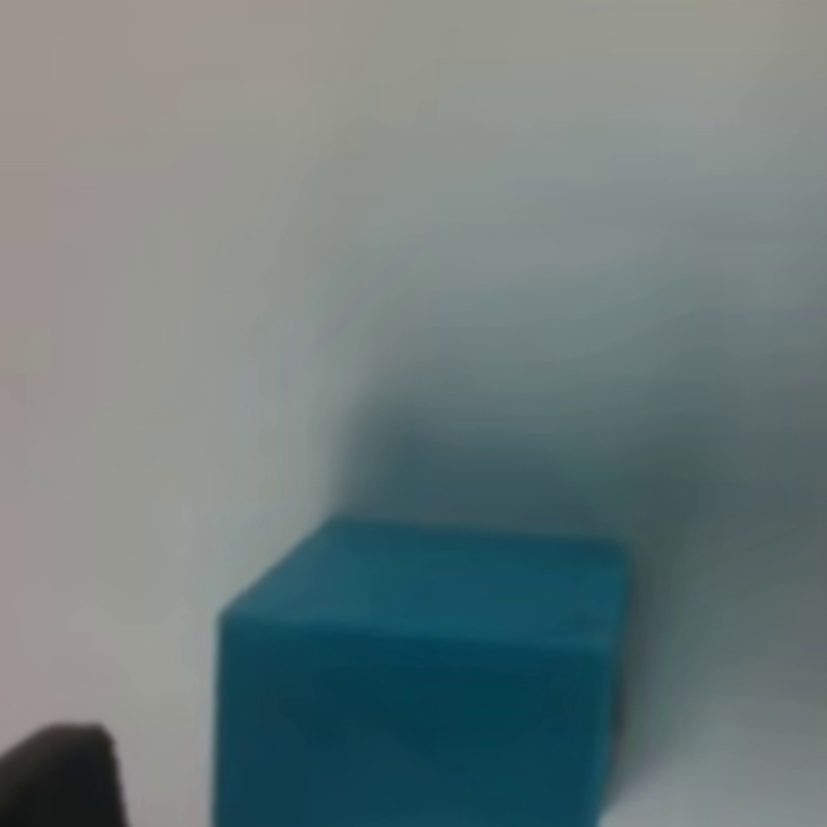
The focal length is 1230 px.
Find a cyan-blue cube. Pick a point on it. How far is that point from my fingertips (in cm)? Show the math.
Where the fingertips would meet: at (596, 777), depth ≈ 12.0 cm
Cyan-blue cube: at (416, 735), depth ≈ 11.9 cm
Forward = object depth - fingertip depth = 11.9 - 12.0 = -0.1 cm
Right of the fingertips ≈ -1.7 cm
Down from the fingertips ≈ -0.4 cm
Straight-line distance = √(forward² + right² + down²) = √((-0.1)² + (-1.7)² + (-0.4)²) = 1.7 cm
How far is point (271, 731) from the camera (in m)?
0.120
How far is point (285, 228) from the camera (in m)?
0.157
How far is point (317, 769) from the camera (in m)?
0.120
